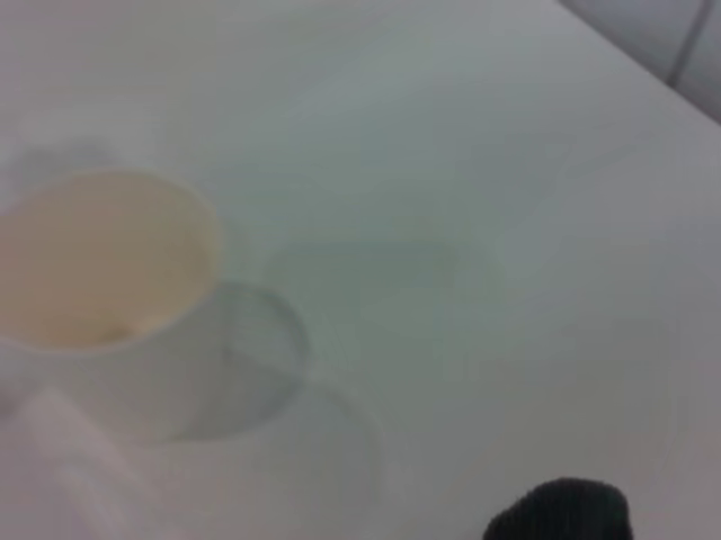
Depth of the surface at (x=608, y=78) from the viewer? 41.2 cm
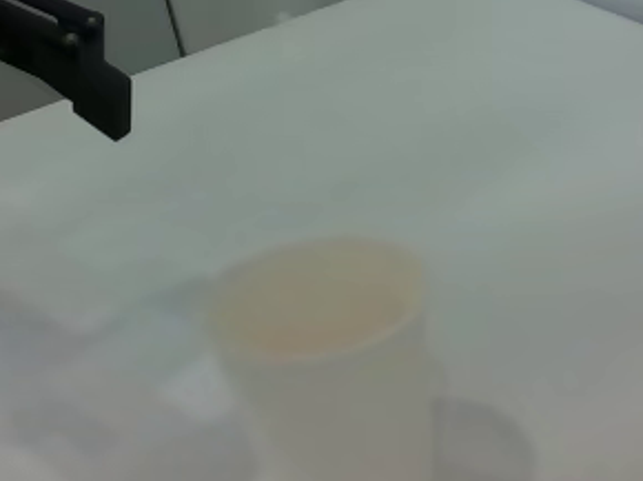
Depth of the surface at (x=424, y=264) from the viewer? 58.5 cm
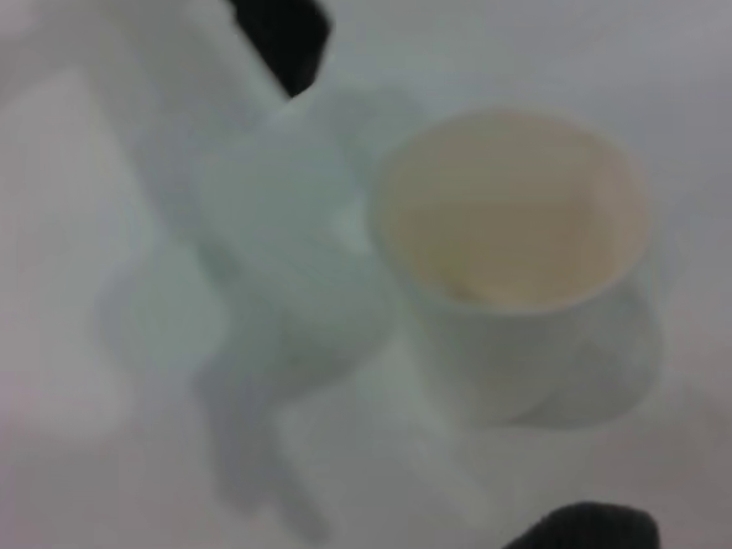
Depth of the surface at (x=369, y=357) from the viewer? 28.0 cm
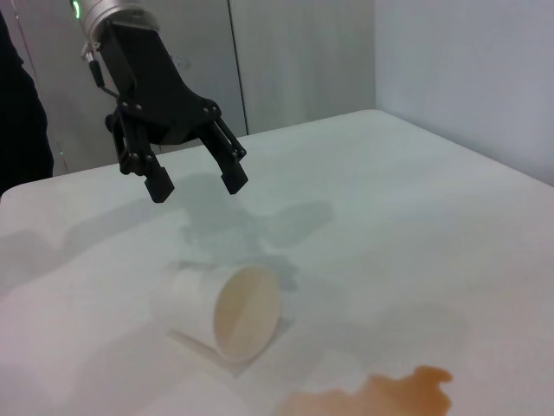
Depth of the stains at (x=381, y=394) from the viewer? 35.7 cm
